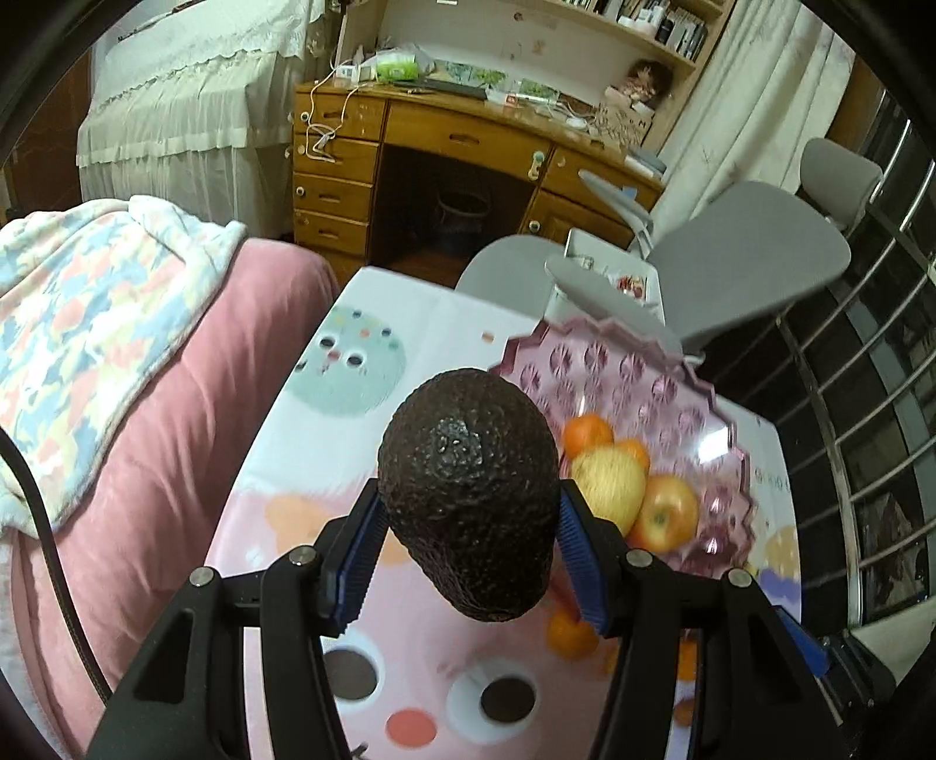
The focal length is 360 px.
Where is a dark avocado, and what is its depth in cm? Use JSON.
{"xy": [466, 460], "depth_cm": 8.7}
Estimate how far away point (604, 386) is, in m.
0.332
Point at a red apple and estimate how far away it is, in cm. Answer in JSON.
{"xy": [667, 518], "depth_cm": 23.4}
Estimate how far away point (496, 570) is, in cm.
8.9
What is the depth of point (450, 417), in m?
0.092
